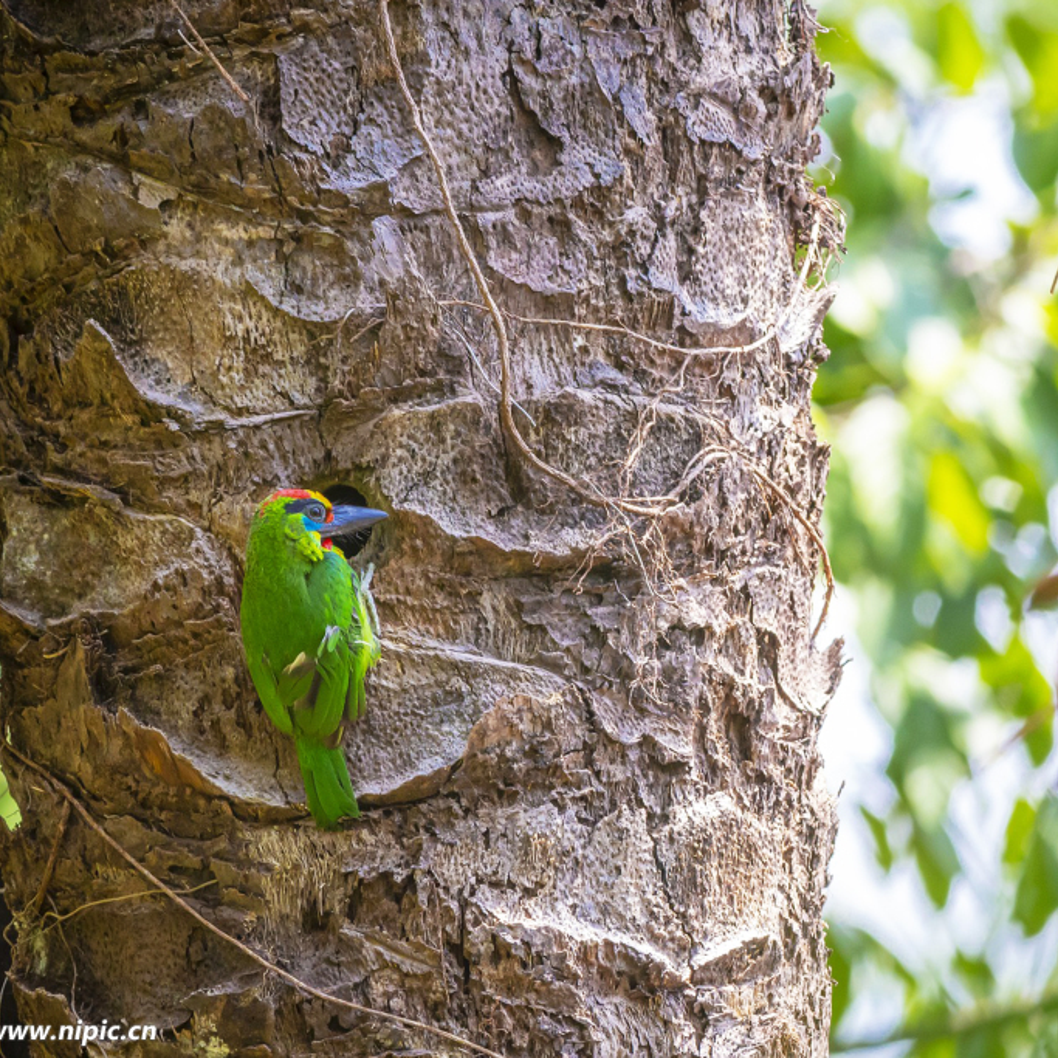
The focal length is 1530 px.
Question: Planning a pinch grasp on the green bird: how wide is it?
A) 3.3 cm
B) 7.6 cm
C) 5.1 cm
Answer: B)

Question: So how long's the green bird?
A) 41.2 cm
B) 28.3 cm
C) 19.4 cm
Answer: C)

